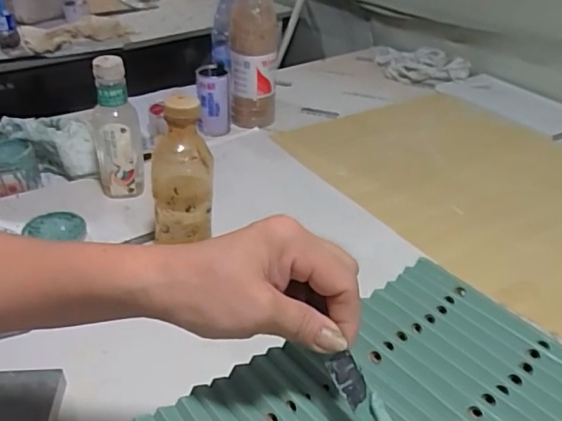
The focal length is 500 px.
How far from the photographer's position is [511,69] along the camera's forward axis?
118.8 cm

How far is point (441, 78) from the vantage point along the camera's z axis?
1210mm

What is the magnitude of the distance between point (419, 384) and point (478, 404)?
3.5cm

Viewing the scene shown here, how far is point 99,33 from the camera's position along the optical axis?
1.464 metres

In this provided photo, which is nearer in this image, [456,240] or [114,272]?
[114,272]

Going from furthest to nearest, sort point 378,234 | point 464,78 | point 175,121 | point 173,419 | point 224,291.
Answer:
point 464,78 → point 378,234 → point 175,121 → point 173,419 → point 224,291

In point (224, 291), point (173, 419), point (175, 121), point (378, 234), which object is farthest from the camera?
point (378, 234)

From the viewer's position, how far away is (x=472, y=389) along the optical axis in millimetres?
327

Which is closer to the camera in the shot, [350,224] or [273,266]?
[273,266]

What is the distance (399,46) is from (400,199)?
0.786 meters

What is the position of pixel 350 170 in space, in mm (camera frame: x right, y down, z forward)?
(108, -64, 834)

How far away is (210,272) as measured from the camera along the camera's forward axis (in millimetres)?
257

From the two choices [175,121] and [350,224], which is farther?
[350,224]

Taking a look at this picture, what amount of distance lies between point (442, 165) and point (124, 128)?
51.5 centimetres

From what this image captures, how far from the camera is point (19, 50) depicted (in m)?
1.352

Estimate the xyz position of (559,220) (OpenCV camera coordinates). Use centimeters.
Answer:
(38.5, 1.5, 75.5)

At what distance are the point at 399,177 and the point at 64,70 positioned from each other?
1.040m

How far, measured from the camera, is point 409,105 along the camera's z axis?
1.065 meters

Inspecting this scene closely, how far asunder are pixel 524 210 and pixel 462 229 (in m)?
0.102

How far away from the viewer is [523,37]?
1.165m

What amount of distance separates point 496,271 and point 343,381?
1.517 ft

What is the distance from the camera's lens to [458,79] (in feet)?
3.935

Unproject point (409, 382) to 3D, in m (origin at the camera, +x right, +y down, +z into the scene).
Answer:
(0.080, 0.110, 0.330)
